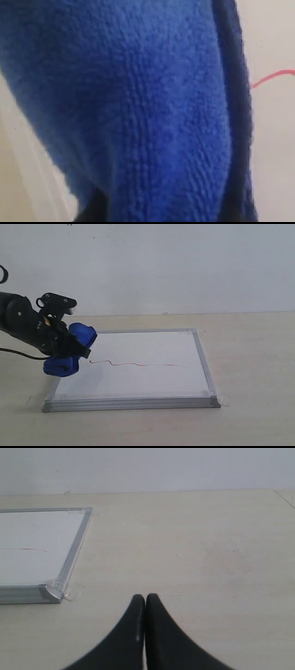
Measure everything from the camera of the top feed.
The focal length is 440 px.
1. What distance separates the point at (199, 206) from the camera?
9.6 cm.
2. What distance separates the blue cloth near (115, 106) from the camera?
9.9 cm.
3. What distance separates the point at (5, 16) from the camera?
10.7 cm.
